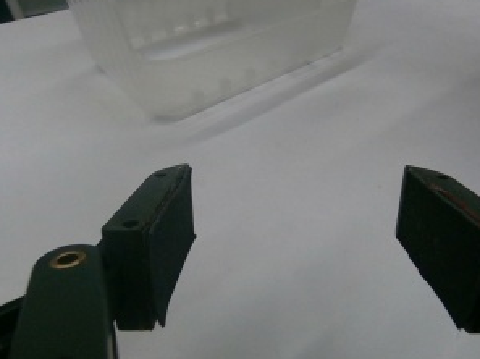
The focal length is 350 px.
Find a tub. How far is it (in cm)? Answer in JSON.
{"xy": [217, 33], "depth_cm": 36.7}
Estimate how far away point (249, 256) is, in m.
0.184
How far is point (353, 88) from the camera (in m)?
0.303
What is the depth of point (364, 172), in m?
0.231
